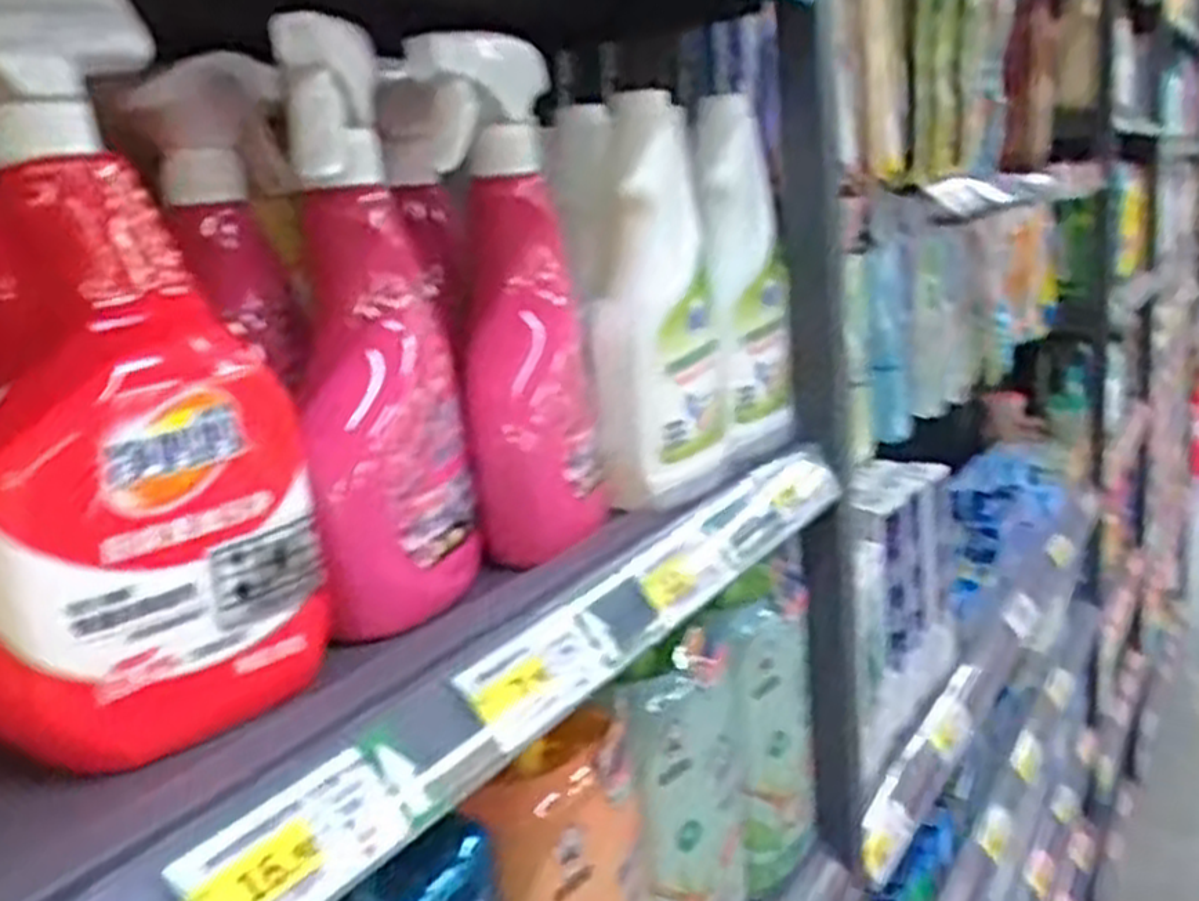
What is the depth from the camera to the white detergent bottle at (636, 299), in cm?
61.5
